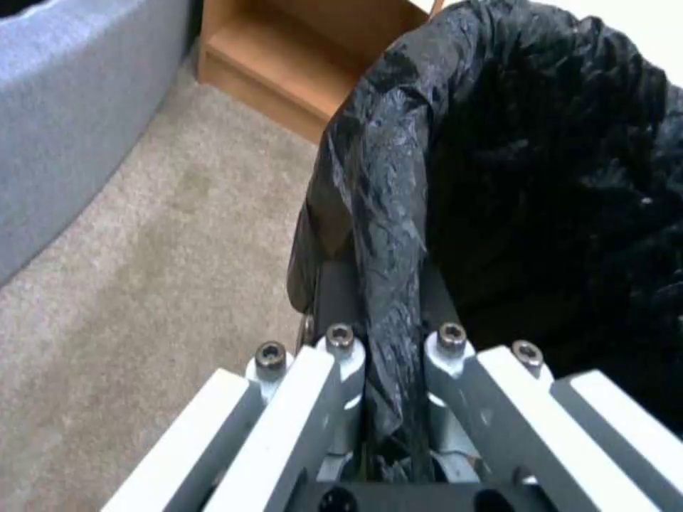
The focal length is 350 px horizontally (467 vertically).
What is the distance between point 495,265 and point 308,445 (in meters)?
0.178

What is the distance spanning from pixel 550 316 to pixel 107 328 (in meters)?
0.441

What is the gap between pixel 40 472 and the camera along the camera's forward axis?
31.5 centimetres

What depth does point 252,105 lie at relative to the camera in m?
0.727

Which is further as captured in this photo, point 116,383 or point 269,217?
point 269,217

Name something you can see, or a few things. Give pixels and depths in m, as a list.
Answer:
- crinkled black bag (499,178): 0.185 m

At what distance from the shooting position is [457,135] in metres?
0.159

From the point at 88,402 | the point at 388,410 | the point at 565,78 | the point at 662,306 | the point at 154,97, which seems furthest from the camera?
the point at 154,97

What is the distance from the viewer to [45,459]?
1.052ft

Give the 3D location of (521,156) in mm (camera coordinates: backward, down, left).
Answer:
(-179, -38, -92)

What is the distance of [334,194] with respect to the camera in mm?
115

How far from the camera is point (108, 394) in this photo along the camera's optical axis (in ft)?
1.200

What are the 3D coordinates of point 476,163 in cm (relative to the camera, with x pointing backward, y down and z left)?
(-17.8, -3.5, -6.8)

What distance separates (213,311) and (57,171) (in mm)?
209

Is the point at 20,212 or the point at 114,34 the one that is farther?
the point at 114,34

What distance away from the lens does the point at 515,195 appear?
0.192m

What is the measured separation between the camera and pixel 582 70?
0.515 feet

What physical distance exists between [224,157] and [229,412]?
0.603 metres
